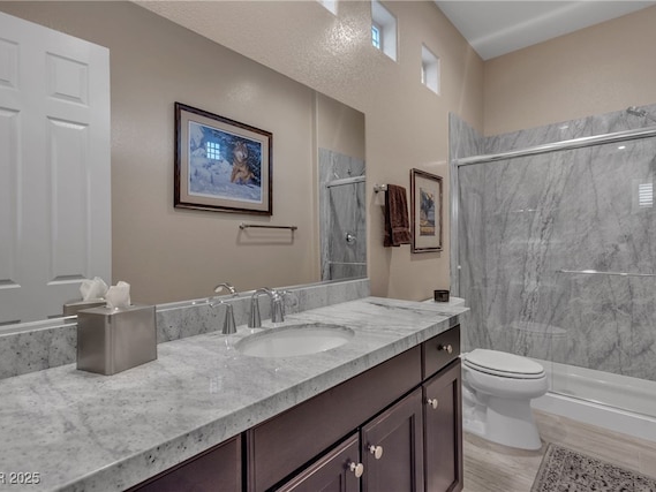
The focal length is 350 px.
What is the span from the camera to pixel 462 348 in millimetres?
2911

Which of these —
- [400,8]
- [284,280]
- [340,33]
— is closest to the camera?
[284,280]

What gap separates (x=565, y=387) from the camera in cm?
246

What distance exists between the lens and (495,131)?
3.41 metres

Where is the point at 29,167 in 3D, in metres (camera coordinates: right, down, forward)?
(-0.71, -0.19, 0.87)

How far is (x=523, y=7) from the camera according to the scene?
2629mm

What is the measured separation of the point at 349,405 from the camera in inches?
36.1

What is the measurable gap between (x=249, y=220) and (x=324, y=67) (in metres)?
0.89

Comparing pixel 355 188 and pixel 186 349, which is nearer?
pixel 186 349

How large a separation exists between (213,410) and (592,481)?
2.03m

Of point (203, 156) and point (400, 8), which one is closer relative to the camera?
point (203, 156)

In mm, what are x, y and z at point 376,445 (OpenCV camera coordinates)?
(142, 575, 1010)

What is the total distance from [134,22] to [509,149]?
10.6 ft

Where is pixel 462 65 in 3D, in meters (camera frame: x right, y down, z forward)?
(1.19, -1.59, 3.05)

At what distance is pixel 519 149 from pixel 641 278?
1.35m

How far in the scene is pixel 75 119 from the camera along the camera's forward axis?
95cm

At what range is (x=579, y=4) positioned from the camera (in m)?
2.58

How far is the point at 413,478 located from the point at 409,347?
0.46 metres

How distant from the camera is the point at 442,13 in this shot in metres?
2.69

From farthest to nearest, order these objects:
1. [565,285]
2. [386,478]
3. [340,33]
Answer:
[565,285] → [340,33] → [386,478]

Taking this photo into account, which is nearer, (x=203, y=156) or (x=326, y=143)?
(x=203, y=156)

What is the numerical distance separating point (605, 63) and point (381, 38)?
2.01m

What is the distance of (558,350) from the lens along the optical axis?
273 cm
